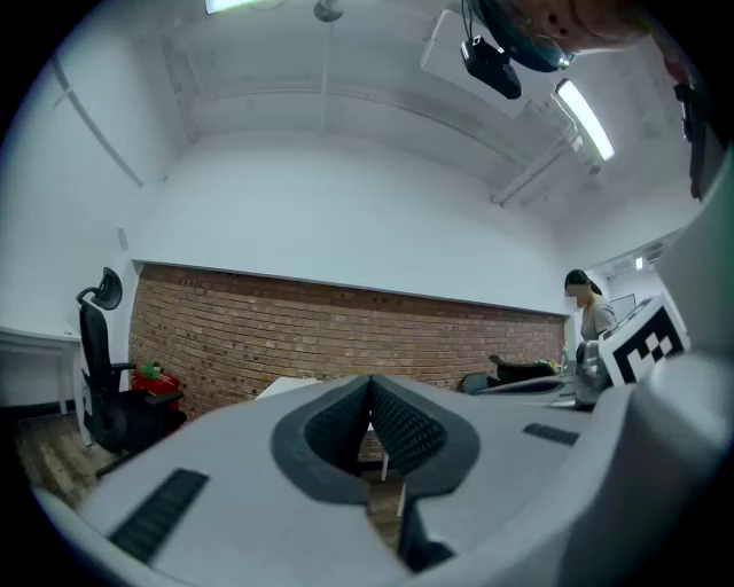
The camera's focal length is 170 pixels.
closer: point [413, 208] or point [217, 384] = point [217, 384]
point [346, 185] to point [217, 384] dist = 1.84 meters
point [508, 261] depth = 1.53 meters
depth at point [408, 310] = 1.32 meters
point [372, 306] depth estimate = 1.27 meters
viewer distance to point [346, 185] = 1.31 meters
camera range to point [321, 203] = 1.22 meters
